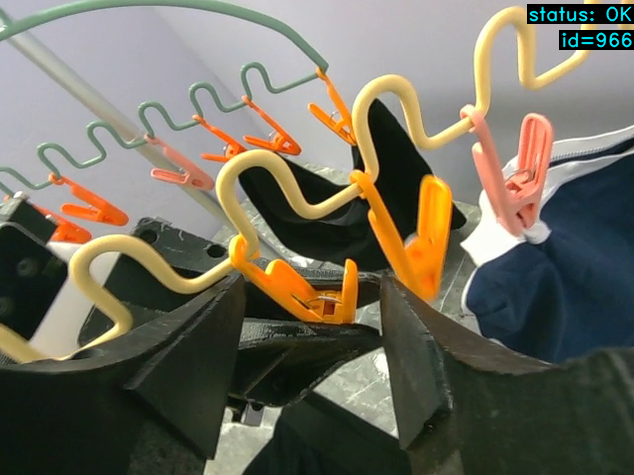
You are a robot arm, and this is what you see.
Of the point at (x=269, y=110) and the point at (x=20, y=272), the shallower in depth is the point at (x=20, y=272).
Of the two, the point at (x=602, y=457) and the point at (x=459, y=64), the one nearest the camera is the point at (x=602, y=457).
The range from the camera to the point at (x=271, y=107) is 729mm.
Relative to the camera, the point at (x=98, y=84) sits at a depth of 681mm.
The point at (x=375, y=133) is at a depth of 379mm.
